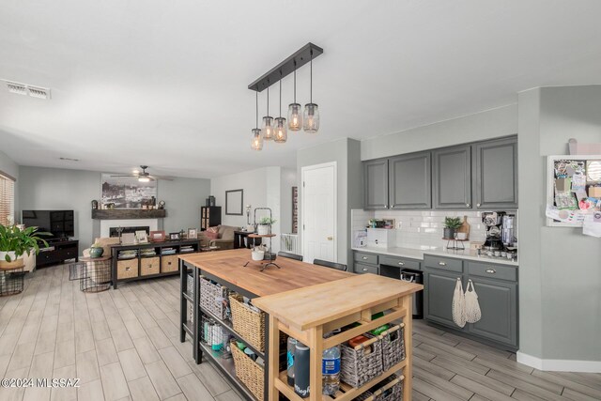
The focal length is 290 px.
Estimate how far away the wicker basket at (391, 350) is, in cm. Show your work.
Opposite edges: (392, 325), (395, 365)
Physical size ≈ 25.3 cm
Apparent size = √((395 − 392)² + (365 − 325)²) = 40 px
Distance = focal length × physical size ÷ apparent size = 290 × 25.3 ÷ 40 = 183.4 cm
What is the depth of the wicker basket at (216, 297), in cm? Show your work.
Opposite edges: (200, 275), (227, 318)
Physical size ≈ 43.5 cm
Apparent size = √((227 − 200)² + (318 − 275)²) = 51 px
Distance = focal length × physical size ÷ apparent size = 290 × 43.5 ÷ 51 = 247.4 cm
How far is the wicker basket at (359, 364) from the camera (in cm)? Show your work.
Opposite edges: (359, 335), (359, 387)
Physical size ≈ 28.8 cm
Apparent size = 387 − 335 = 52 px
Distance = focal length × physical size ÷ apparent size = 290 × 28.8 ÷ 52 = 160.6 cm
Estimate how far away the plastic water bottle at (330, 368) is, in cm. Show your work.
Opposite edges: (331, 346), (331, 396)
Physical size ≈ 26.7 cm
Apparent size = 396 − 346 = 50 px
Distance = focal length × physical size ÷ apparent size = 290 × 26.7 ÷ 50 = 154.9 cm
